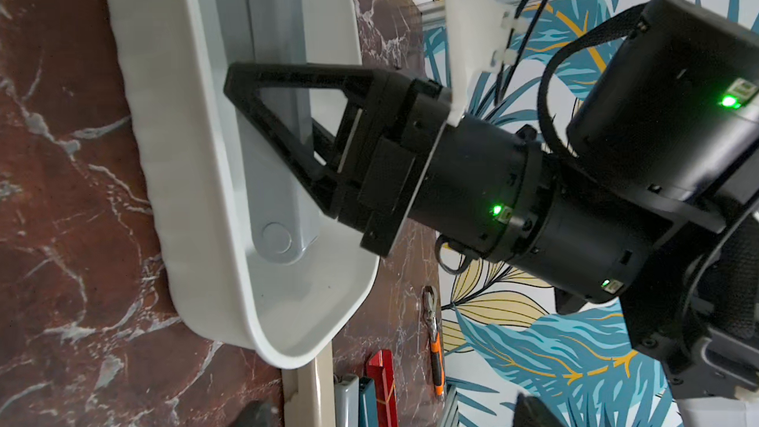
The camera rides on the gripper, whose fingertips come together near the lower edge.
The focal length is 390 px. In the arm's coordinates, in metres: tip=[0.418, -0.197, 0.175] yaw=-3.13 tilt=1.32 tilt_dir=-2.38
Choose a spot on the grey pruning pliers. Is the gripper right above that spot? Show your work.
Grey pruning pliers: at (275, 27)
Spot straight below the gripper: (3, 375)
Error right in the picture ≈ 0.034 m
Error up in the picture ≈ 0.142 m
Picture right, in the arm's axes = (cos(yaw), sin(yaw)) = (cos(-3.13), sin(-3.13)) = (-1.000, -0.012)
Picture up, in the arm's axes = (-sin(yaw), cos(yaw)) = (0.012, -1.000)
Move = error right · picture right + error up · picture up = 0.034 · (-1.000, -0.012) + 0.142 · (0.012, -1.000) = (-0.032, -0.142) m
New position = tip + move = (0.418, -0.197) + (-0.032, -0.142) = (0.386, -0.339) m
Length of the move = √((-0.032)² + (-0.142)²) = 0.146 m
Lined up (within 0.02 m)? 0.146 ≥ 0.02, so no
